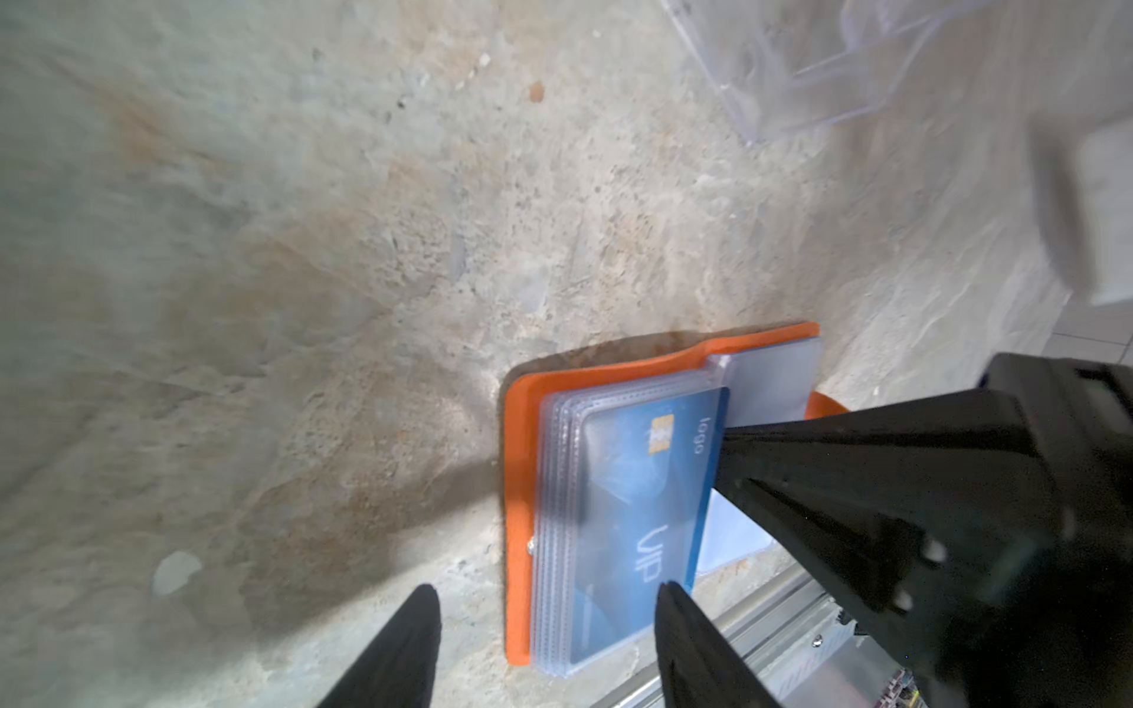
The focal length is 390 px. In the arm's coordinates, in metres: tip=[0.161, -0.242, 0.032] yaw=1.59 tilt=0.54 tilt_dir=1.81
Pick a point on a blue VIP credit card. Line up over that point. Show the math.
Blue VIP credit card: pixel (638, 490)
Where the gripper would land: (494, 532)
Offset right in the image ≈ 0.037 m
Offset up in the image ≈ 0.011 m
Image right, in the arm's axes = (cos(yaw), sin(yaw)) = (cos(1.59), sin(1.59)) = (-0.019, 1.000)
Image up, in the arm's axes = (-sin(yaw), cos(yaw)) = (-1.000, -0.019)
Move = offset right × image right + offset up × image up = 0.037 × (-0.019, 1.000) + 0.011 × (-1.000, -0.019) = (-0.012, 0.037) m
New position = tip + move = (0.161, -0.242) + (-0.012, 0.037) = (0.149, -0.205) m
Length of the move = √((-0.012)² + 0.037²) = 0.039 m
Lined up before moving (within 0.02 m)? 0.039 ≥ 0.02, so no
